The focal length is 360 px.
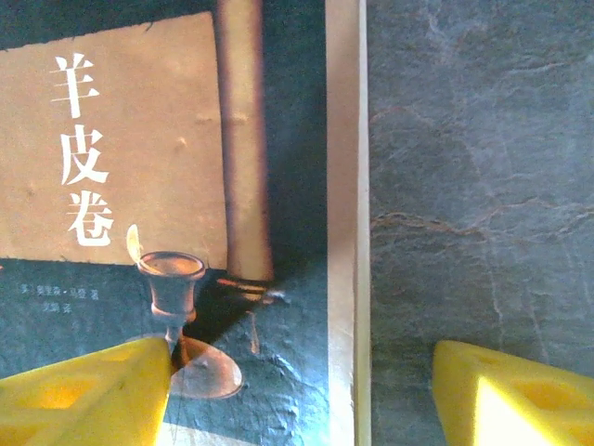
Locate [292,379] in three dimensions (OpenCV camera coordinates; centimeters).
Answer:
(-0.2, 3.8, 8.7)

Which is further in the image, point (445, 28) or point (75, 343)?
point (75, 343)

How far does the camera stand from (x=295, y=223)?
80 mm

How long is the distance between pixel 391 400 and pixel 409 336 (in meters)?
0.019

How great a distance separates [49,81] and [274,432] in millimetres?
107

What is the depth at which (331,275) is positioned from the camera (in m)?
0.080

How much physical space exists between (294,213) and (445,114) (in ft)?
0.138

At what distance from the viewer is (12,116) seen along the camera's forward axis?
0.099 metres

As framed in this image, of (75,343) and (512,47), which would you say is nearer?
(512,47)

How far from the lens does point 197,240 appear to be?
8.7 cm

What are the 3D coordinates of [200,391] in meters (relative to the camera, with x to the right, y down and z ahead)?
(-0.026, 0.045, 0.094)

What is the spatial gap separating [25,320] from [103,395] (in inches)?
2.55

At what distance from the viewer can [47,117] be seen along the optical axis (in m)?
0.095

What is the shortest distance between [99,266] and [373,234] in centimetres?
7.3

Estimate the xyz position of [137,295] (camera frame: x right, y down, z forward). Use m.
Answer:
(-0.043, 0.020, 0.095)

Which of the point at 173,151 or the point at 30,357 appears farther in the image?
the point at 30,357

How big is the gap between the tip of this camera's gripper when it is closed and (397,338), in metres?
0.025

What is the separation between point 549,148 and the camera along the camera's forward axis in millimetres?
79

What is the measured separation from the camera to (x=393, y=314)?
0.307ft

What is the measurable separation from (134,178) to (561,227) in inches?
3.98

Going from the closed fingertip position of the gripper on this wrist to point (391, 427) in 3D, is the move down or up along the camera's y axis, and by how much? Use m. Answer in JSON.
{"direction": "down", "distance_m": 0.021}

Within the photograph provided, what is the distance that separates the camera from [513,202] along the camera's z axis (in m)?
0.083

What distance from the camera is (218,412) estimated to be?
0.094 m

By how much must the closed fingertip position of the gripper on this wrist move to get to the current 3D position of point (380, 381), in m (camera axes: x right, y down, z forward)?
(0.021, 0.008, 0.004)

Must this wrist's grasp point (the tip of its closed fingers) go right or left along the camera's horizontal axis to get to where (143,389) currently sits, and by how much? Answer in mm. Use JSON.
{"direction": "left", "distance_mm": 35}
